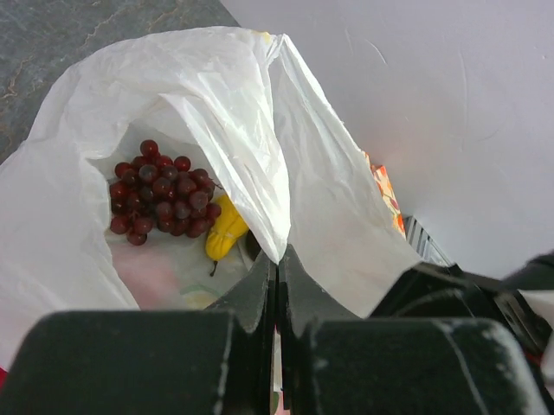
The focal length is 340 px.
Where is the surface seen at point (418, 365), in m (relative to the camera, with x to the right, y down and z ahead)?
(0.012, 0.014, 0.031)

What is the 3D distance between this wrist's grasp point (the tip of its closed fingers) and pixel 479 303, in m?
0.116

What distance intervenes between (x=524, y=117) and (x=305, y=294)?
2.264 feet

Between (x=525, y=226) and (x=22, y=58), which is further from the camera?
(x=525, y=226)

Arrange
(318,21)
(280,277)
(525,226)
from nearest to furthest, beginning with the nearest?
(280,277)
(318,21)
(525,226)

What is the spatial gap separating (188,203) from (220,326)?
362 millimetres

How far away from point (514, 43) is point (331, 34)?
30.6cm

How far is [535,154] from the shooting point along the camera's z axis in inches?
24.81

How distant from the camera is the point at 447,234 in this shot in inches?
32.69

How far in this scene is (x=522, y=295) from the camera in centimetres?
16.5

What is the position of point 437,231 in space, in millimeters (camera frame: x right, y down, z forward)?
(386, 56, 837)

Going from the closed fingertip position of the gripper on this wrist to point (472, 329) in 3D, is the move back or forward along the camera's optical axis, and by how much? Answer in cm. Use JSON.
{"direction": "back", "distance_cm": 11.6}

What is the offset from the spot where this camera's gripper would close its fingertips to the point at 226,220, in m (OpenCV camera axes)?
(-0.069, -0.003, 0.282)

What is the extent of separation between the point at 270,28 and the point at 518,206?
25.07 inches

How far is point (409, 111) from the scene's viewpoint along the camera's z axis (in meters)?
0.679

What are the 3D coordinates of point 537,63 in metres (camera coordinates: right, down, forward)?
(0.415, -0.235, 0.543)

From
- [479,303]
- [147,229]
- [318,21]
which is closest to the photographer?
[479,303]

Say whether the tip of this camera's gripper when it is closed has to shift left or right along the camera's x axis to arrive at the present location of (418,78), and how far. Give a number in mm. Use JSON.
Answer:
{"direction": "right", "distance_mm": 258}

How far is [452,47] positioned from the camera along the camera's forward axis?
57.9 cm

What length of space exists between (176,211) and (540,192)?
701mm

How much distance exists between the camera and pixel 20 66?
37.8cm

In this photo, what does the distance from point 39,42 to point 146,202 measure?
0.240 m

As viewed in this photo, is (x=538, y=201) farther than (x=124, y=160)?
Yes

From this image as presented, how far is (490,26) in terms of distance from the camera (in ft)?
1.770

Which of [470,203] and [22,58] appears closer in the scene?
[22,58]

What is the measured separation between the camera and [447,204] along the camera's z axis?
0.776 meters

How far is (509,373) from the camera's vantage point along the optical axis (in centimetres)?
3.0
